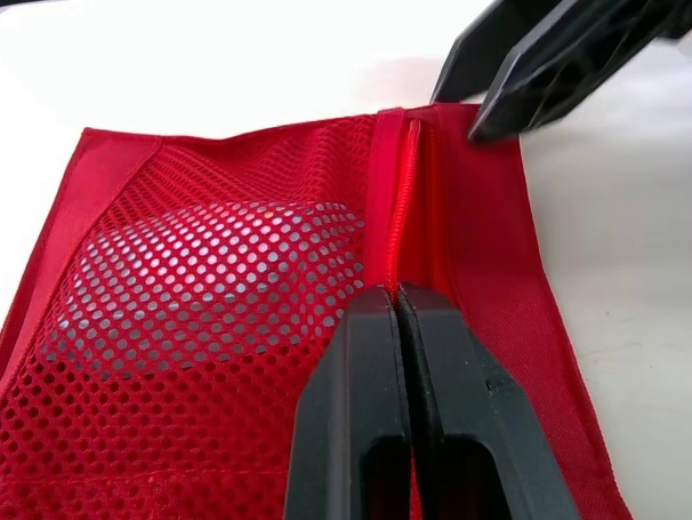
(1) Is the red zipper at (405, 198) at less than 200 millimetres from the camera?
Solution: yes
(2) how far away is the point at (200, 237) from the camera in this shot
Solution: 123 millimetres or so.
(3) If I drew a straight line from the red zipper at (405, 198) to the point at (673, 432), how long would it be?
Solution: About 89 millimetres apart.
(4) Range to the point at (673, 432)?
Solution: Approximately 108 millimetres.
(5) Need to know if the point at (107, 273) is further from the camera than the point at (35, 468).
Solution: yes
